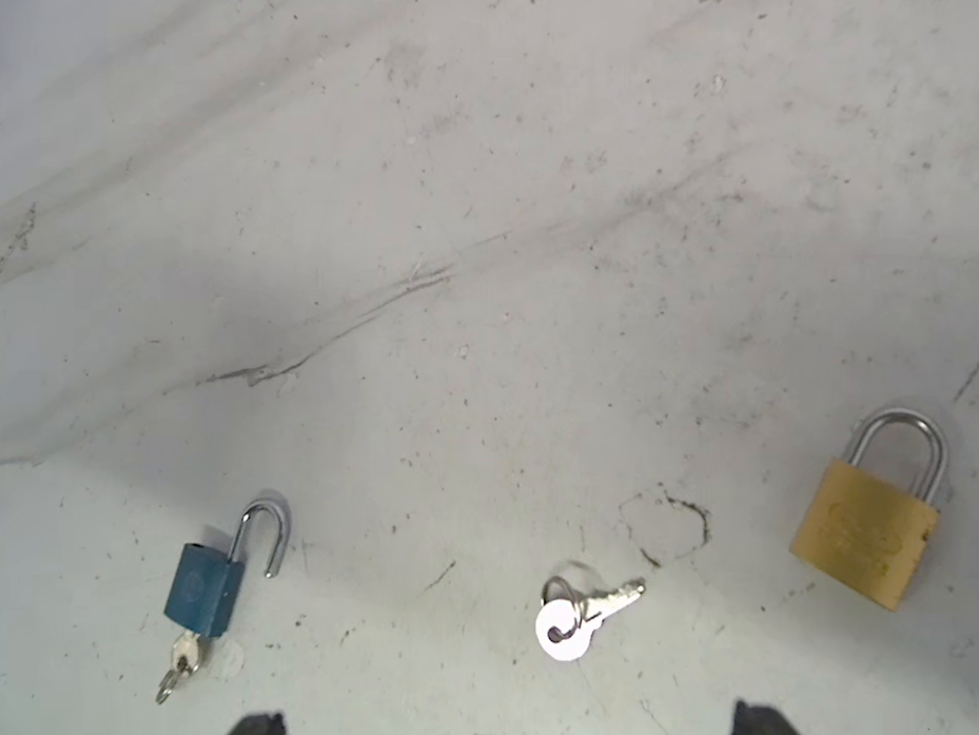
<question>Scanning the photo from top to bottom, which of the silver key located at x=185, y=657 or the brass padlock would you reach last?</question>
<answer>The silver key.</answer>
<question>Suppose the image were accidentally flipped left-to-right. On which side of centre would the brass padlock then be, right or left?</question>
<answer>Left.</answer>
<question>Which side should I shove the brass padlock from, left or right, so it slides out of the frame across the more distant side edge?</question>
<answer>Right.</answer>
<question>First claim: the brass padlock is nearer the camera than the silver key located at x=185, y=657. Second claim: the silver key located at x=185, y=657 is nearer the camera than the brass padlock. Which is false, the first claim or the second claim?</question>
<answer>The second claim.</answer>
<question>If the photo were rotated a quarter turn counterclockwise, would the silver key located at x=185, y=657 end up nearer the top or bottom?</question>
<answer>Bottom.</answer>
